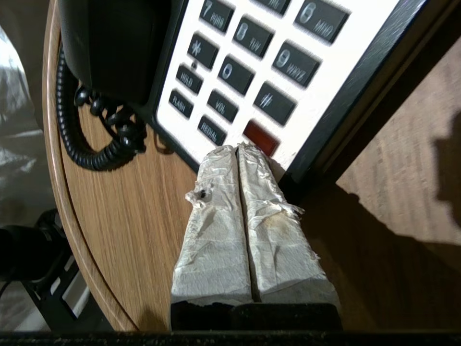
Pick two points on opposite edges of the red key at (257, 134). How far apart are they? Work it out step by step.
Physical size: about 1.5 cm
Endpoints: (246, 125), (274, 150)
Apparent size = sqrt((274 - 246)^2 + (150 - 125)^2) = 38 px
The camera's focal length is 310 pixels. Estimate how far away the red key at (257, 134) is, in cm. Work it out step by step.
Depth = focal length * physical size / apparent size = 310 * 1.5 / 38 = 12.2 cm
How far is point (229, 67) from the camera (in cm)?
12.0
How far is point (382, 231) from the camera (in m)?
0.128
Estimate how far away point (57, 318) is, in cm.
50.5
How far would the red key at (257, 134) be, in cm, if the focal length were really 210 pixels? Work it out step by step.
Depth = focal length * physical size / apparent size = 210 * 1.5 / 38 = 8.3 cm
